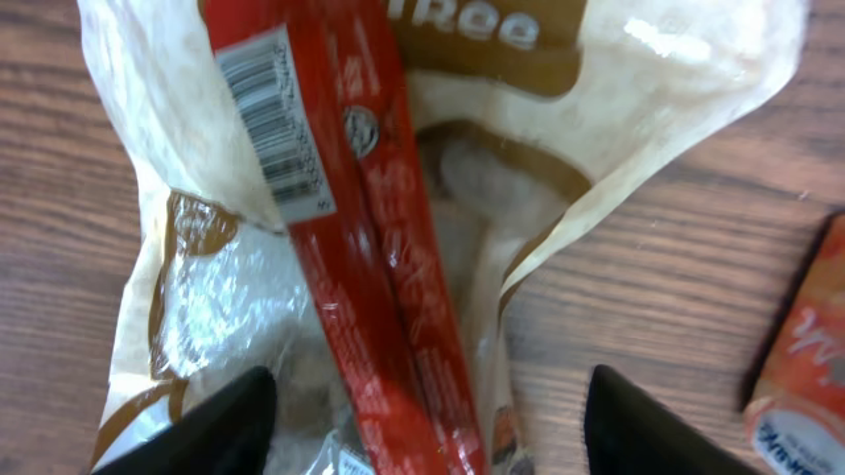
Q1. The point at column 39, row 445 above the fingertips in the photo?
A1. No.

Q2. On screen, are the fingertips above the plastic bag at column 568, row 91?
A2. No.

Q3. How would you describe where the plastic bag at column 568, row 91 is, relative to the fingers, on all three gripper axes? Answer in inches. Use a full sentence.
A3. In the end effector's own frame, reaching the plastic bag at column 568, row 91 takes a move of 1.3 inches right, 2.3 inches up and 1.2 inches forward.

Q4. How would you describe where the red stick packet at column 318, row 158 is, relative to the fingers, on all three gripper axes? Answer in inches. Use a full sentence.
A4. In the end effector's own frame, reaching the red stick packet at column 318, row 158 takes a move of 0.7 inches left, 2.0 inches up and 0.2 inches forward.

